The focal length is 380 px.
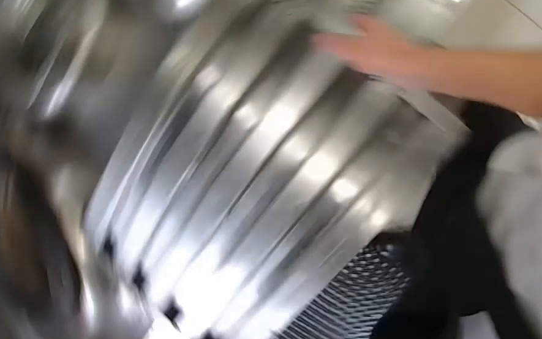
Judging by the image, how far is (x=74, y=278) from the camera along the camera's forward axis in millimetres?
729

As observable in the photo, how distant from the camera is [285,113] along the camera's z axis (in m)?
0.504

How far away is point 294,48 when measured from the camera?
0.490m

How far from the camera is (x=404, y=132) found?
18.92 inches

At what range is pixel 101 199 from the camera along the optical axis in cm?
66.2

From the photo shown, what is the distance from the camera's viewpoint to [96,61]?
68.1 cm

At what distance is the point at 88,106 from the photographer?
743mm

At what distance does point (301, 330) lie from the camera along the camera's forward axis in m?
1.498
